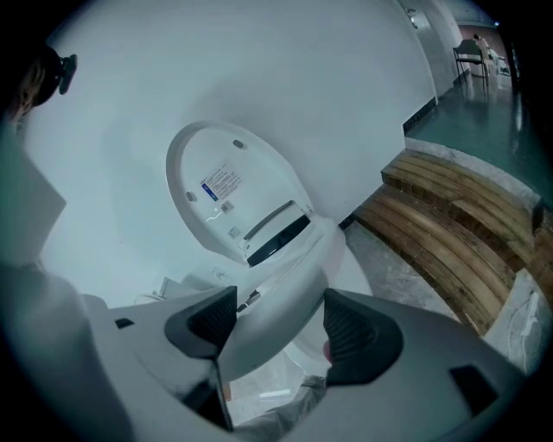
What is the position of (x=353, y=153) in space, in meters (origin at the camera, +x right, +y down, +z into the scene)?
(0.420, -0.386, 0.613)

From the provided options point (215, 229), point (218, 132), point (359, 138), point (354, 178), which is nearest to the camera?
point (218, 132)

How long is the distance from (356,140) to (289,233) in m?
0.63

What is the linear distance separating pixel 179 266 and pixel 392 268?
1233mm

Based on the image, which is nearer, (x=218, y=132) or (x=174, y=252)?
(x=218, y=132)

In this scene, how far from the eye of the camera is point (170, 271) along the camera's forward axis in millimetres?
669

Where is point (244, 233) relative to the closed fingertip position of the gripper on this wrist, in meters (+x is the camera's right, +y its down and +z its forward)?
(-0.130, -0.009, 0.426)

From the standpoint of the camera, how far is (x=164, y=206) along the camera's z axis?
48.0 centimetres

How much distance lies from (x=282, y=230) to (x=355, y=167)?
0.59 metres

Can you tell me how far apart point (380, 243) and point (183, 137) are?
1102mm

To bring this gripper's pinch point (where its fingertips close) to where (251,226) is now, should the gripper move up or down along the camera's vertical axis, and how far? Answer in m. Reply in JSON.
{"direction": "up", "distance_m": 0.038}

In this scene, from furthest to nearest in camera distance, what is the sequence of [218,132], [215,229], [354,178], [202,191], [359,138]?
[354,178] → [359,138] → [215,229] → [202,191] → [218,132]

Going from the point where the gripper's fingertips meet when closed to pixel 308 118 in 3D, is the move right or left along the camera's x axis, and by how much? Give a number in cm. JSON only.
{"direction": "right", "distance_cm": 13.7}

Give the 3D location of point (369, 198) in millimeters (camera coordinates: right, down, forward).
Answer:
(639, -174, 797)

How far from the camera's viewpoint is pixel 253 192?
0.47 meters

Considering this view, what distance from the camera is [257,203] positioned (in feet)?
1.61

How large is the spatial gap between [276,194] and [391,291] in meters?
0.74

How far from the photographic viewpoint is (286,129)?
0.48 meters

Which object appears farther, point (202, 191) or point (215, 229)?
point (215, 229)

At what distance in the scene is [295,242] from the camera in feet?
1.53

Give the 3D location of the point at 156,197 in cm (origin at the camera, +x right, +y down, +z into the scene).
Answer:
(-53.6, -11.4, 45.0)

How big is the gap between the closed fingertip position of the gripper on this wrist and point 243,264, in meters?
0.48

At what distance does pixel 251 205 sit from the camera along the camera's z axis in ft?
1.61

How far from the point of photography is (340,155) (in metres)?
0.60

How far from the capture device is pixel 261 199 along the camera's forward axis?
487 mm

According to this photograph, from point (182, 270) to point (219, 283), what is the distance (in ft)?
0.88
